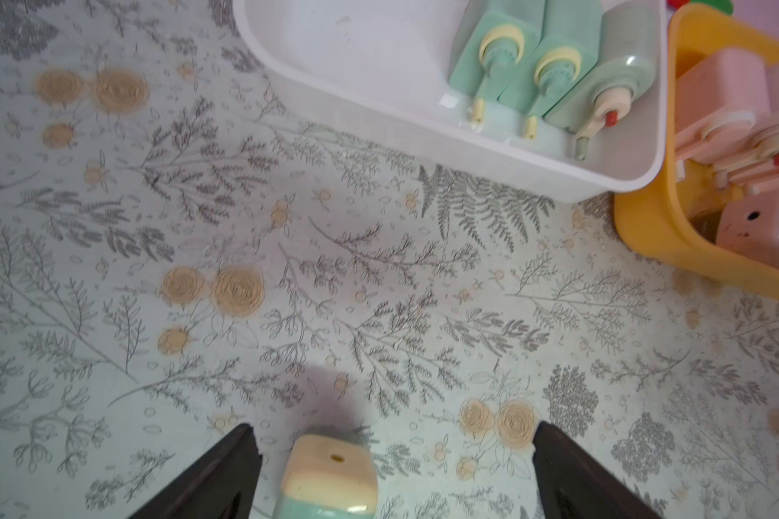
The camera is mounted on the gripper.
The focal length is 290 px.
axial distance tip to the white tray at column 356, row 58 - 11.0 in
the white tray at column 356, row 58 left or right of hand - left
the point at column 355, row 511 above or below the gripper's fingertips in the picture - below
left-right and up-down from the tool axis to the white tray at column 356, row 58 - left 1.7 in and up 5.2 in
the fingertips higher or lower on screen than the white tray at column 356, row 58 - lower
